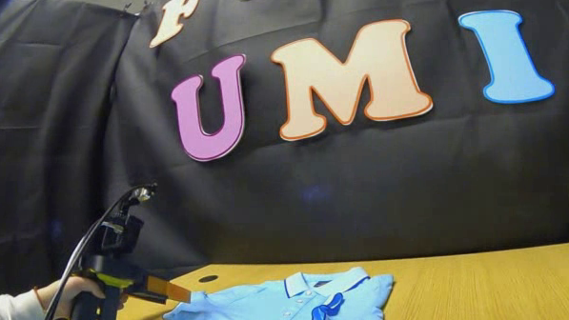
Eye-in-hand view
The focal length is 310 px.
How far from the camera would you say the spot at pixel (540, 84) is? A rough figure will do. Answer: about 47 centimetres
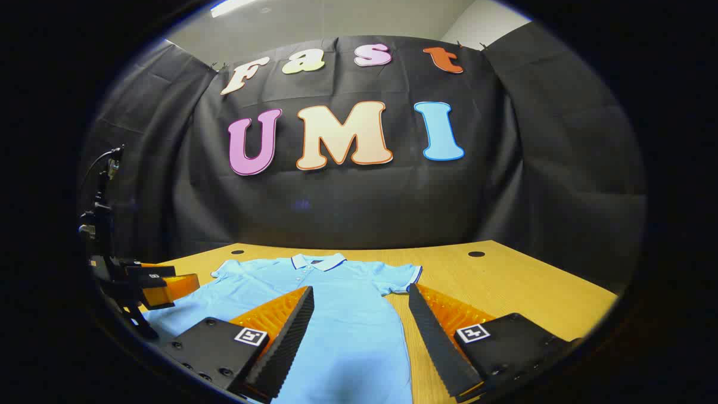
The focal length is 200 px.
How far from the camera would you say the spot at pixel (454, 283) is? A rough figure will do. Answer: about 33 centimetres
